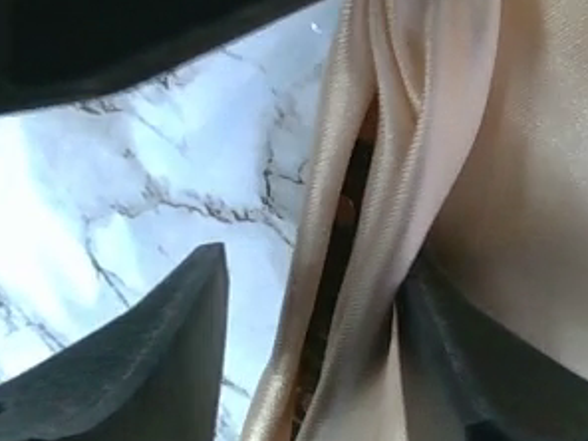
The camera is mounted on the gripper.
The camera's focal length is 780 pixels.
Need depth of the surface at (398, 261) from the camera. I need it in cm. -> 13.3 cm from the camera.
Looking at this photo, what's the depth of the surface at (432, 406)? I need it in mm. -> About 93 mm.
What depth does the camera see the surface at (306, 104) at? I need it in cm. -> 15.3 cm, roughly.
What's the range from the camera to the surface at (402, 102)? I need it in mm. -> About 127 mm.
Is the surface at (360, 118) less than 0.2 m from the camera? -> Yes.
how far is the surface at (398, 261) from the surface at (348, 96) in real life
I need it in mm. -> Around 30 mm, point to point.
